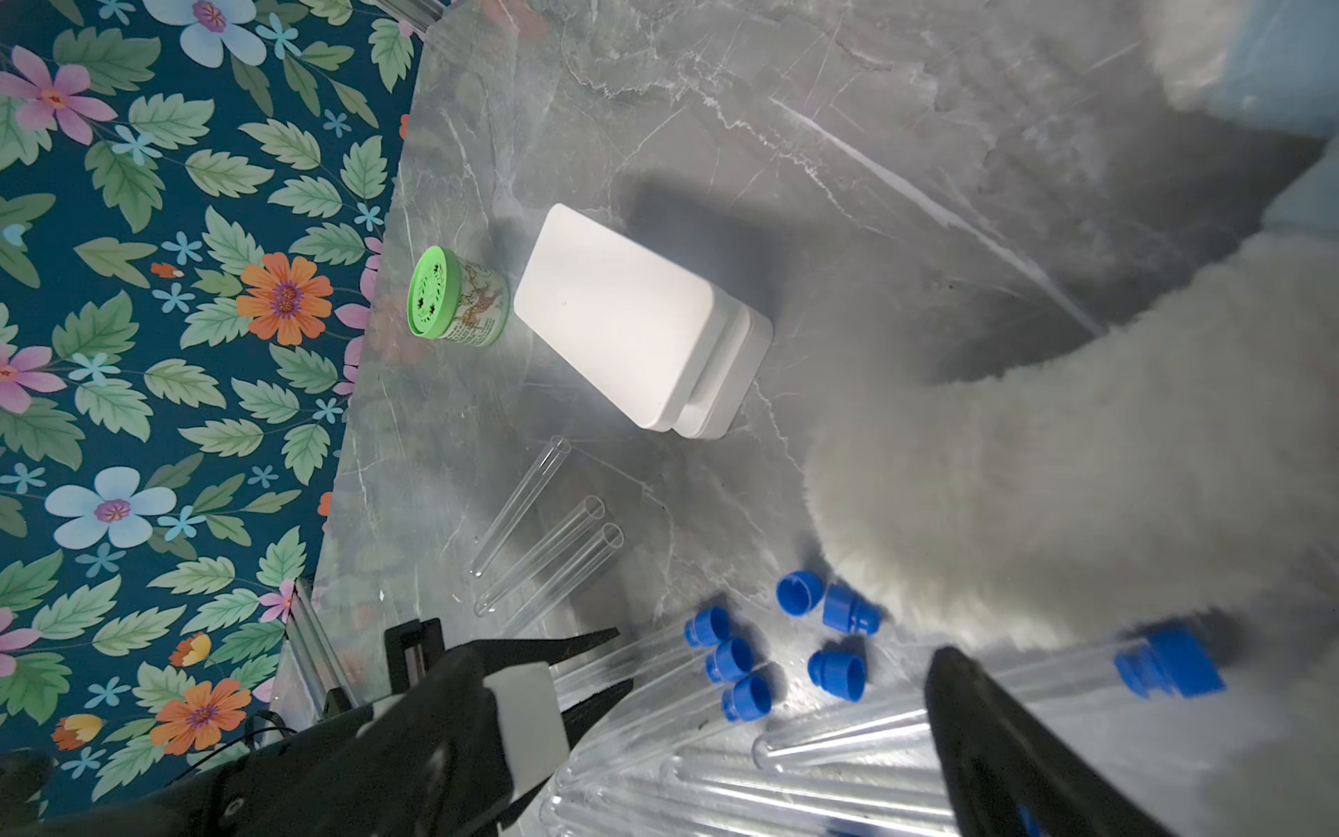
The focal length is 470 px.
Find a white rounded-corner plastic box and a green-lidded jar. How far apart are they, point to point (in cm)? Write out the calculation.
White rounded-corner plastic box: pixel (667, 344), depth ≈ 20.2 cm
Green-lidded jar: pixel (457, 291), depth ≈ 35.3 cm
Gap in the image plane ≈ 17.5 cm
Depth gap = 35.3 − 20.2 = 15.1 cm
Total distance = √(gap in the image plane² + depth gap²) = √(17.5² + 15.1²) = 23.1 cm
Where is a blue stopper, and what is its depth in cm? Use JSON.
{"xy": [834, 669], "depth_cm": 18.3}
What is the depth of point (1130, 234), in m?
0.155
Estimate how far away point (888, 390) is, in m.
0.195
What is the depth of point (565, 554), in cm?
30.7
